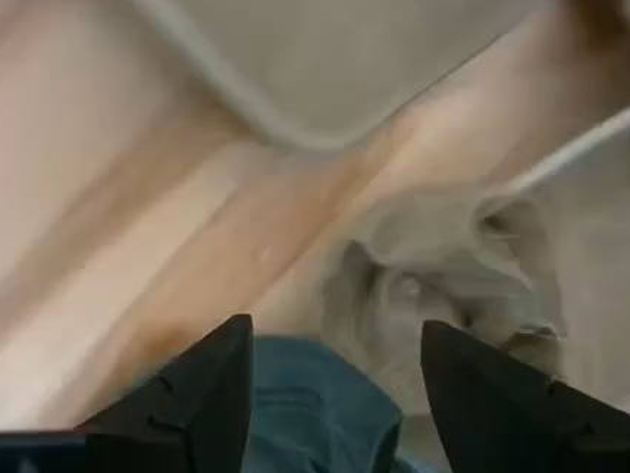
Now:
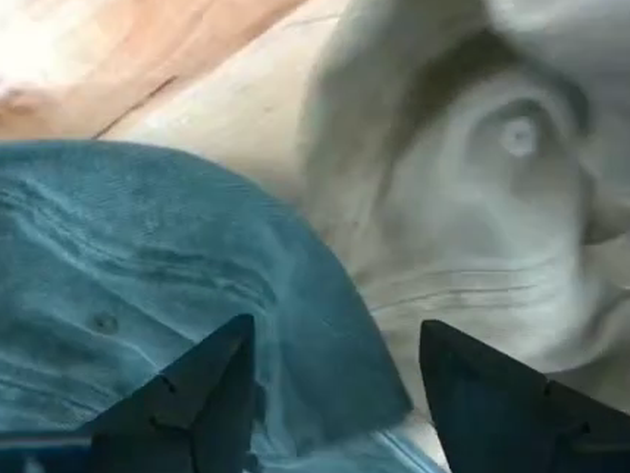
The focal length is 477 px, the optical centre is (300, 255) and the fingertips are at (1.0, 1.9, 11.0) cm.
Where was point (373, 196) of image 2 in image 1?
[354, 330]
